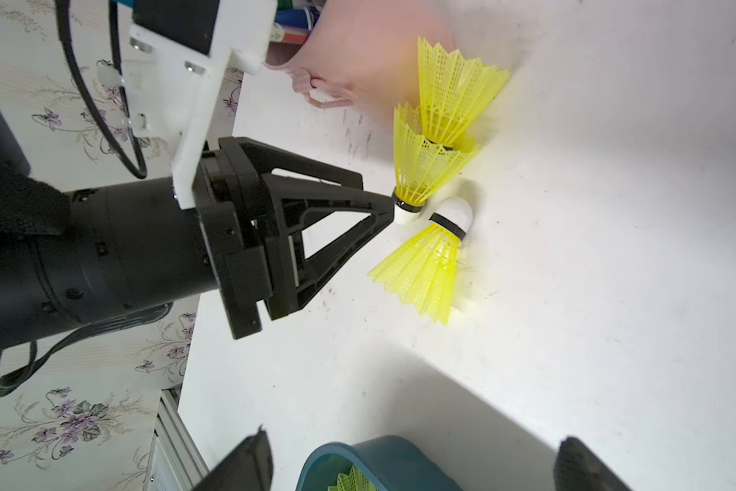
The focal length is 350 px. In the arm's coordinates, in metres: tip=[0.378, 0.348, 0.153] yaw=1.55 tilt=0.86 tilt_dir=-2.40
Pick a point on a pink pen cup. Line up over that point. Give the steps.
Pink pen cup: at (361, 26)
Spot straight below the gripper: (556, 375)
Offset right in the image ≈ -0.074 m
Offset up in the image ≈ 0.187 m
Image right, in the arm's axes = (cos(yaw), sin(yaw)) = (cos(1.55), sin(1.55)) = (0.021, 1.000)
Image up, in the arm's axes = (-sin(yaw), cos(yaw)) = (-1.000, 0.021)
Move = offset right × image right + offset up × image up = -0.074 × (0.021, 1.000) + 0.187 × (-1.000, 0.021) = (-0.189, -0.070) m
Target = tip + move = (0.378, 0.348) + (-0.189, -0.070) = (0.189, 0.278) m
Distance to move = √((-0.189)² + (-0.070)²) = 0.202 m
Already lined up (within 0.02 m)? 0.202 ≥ 0.02, so no
